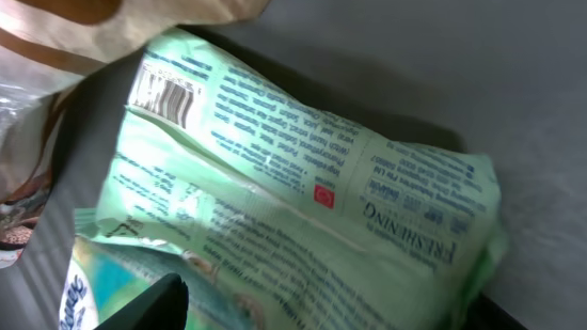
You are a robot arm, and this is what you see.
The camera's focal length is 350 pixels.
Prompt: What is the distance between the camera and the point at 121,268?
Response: 11 centimetres

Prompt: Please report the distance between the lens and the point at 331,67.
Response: 11 centimetres

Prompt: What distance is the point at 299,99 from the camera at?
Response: 11 centimetres

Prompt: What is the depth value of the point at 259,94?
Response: 9 centimetres

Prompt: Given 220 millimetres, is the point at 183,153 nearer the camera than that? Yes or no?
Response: Yes

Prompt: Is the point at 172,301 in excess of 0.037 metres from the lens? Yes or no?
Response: Yes

